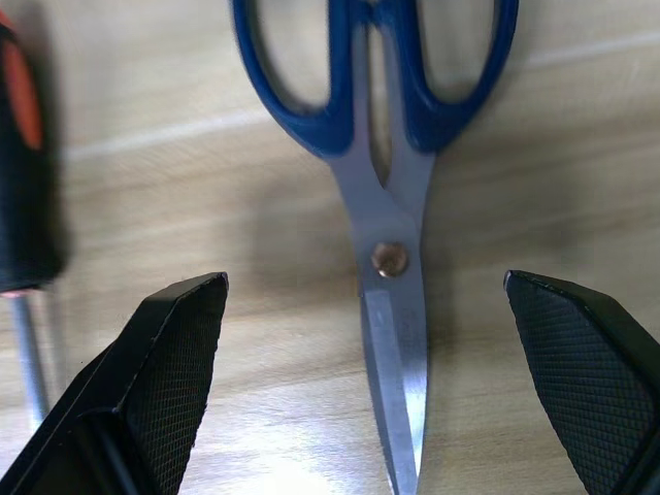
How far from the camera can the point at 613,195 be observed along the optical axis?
0.116 metres

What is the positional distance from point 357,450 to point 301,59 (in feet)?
0.395

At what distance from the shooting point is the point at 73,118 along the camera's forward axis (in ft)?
0.430

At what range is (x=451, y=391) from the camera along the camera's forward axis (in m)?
0.116

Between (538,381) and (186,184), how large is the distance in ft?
0.365

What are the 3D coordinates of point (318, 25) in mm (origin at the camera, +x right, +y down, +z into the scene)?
(-3, -71, 125)

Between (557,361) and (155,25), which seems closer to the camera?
(557,361)

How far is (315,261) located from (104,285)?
68mm

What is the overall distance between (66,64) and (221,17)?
0.054 meters

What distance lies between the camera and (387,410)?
0.378 feet

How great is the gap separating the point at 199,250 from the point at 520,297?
0.092 meters

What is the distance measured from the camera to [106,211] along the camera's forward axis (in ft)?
0.424

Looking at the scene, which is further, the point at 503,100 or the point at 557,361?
the point at 503,100

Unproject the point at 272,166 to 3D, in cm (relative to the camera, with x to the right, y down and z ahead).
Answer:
(-1.7, -2.6, 12.6)

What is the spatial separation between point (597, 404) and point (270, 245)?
0.090 m

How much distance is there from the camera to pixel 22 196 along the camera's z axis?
0.401 ft

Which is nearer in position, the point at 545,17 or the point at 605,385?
the point at 605,385

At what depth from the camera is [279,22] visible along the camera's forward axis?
12.5 centimetres

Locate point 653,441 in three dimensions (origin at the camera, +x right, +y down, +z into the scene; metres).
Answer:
(0.047, 0.028, 0.058)

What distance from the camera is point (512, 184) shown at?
0.387ft

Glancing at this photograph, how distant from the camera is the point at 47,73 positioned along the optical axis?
0.133 metres
